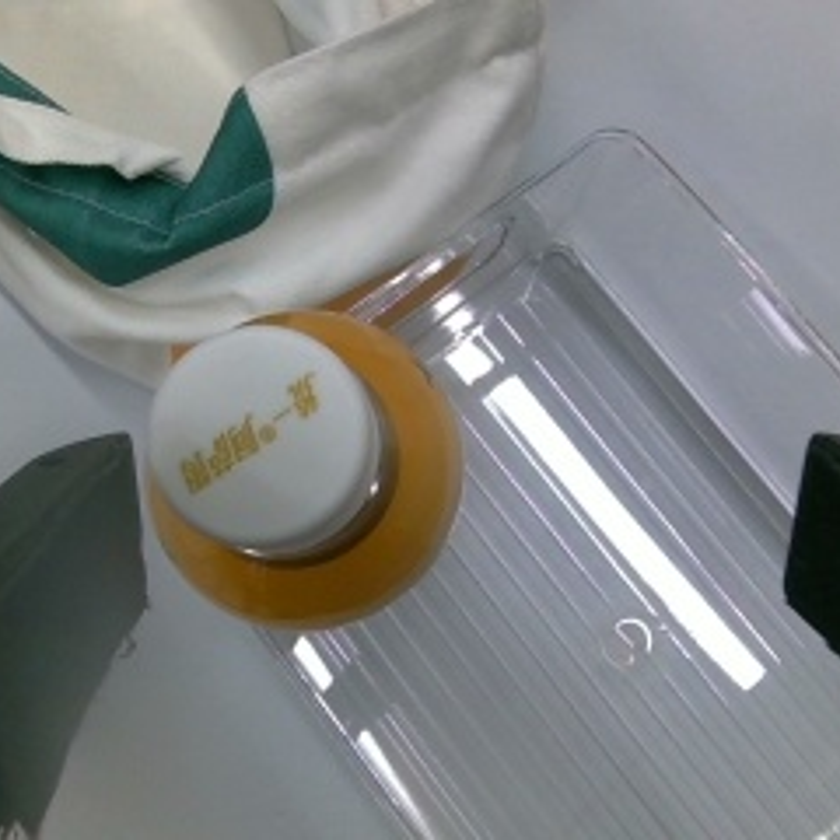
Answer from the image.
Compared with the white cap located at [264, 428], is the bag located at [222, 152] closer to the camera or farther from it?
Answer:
Farther.
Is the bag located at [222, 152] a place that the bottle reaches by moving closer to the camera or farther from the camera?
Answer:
Farther.
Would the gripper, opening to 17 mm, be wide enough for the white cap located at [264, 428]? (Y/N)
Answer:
N.
